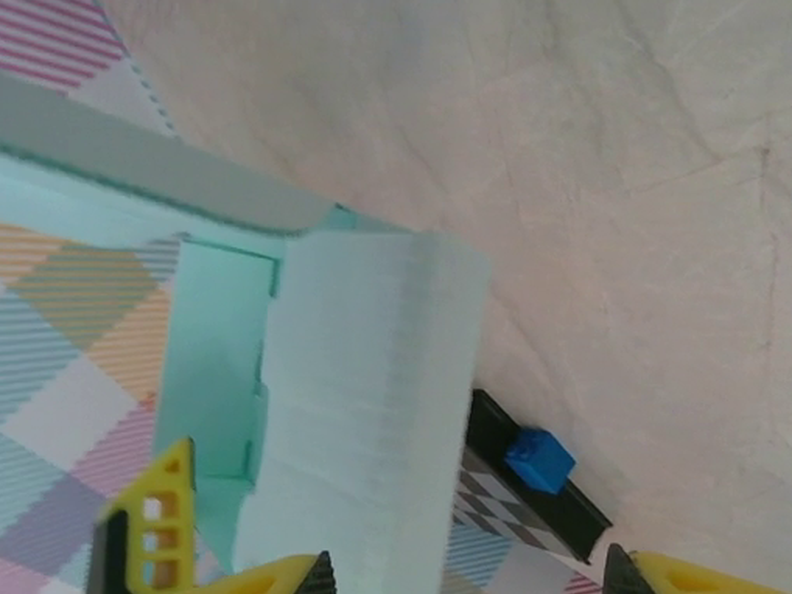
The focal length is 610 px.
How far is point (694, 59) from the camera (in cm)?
19.3
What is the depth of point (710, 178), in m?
0.221
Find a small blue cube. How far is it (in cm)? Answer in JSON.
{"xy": [539, 459], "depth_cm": 46.8}
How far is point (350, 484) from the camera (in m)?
0.143
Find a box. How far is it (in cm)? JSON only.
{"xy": [358, 445], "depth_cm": 14.3}
